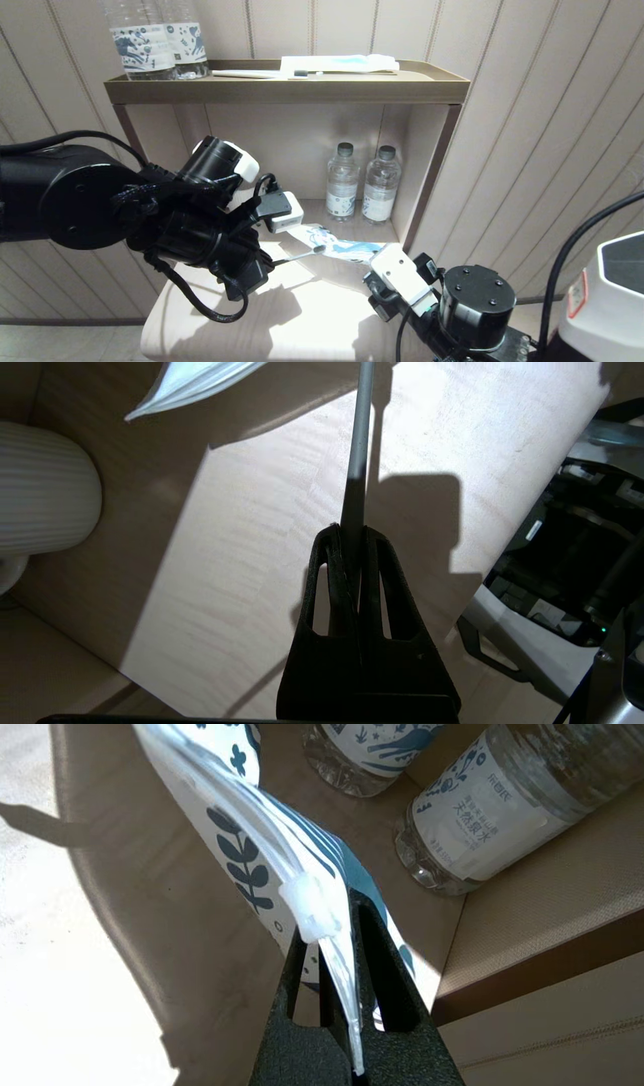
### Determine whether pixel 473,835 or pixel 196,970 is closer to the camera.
pixel 196,970

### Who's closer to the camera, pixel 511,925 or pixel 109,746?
pixel 109,746

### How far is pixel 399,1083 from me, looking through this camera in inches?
2.9

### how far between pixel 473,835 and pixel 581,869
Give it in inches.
2.1

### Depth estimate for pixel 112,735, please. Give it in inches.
7.6

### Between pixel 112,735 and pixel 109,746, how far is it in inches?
0.3

